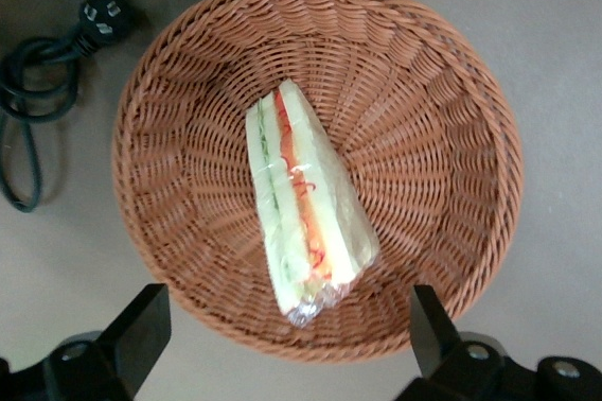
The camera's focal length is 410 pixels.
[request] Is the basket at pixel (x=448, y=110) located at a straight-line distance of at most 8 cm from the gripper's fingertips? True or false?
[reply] false
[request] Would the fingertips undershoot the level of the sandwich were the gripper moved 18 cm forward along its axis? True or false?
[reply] false
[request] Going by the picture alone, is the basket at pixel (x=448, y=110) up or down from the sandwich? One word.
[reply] up
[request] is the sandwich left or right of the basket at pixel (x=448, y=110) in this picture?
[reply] left
